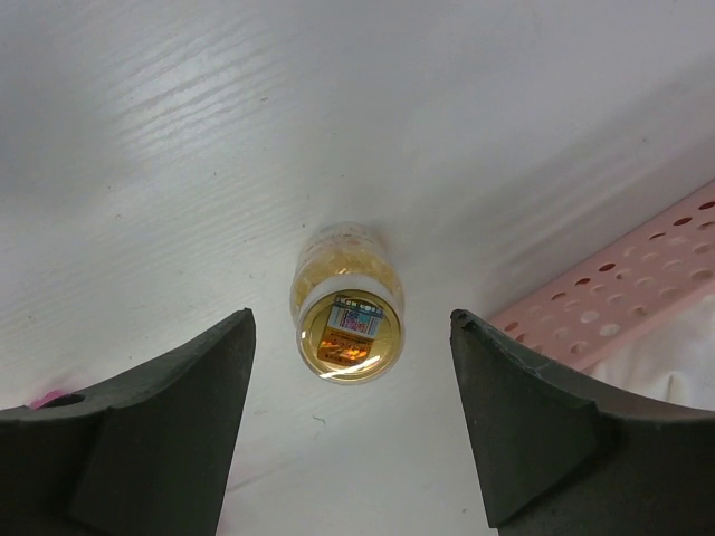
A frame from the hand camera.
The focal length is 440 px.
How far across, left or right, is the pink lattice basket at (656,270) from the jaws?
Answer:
The left-right offset of the pink lattice basket with respect to the end effector is 0.141 metres right.
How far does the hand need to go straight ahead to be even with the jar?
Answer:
The axial distance from the jaws to the jar is 0.010 metres.
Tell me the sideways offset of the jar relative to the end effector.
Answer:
Measured sideways from the fingers, the position of the jar is 0.002 metres left.
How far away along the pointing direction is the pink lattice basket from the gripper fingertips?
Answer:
In the pointing direction, the distance still to close between the jaws and the pink lattice basket is 0.045 metres.
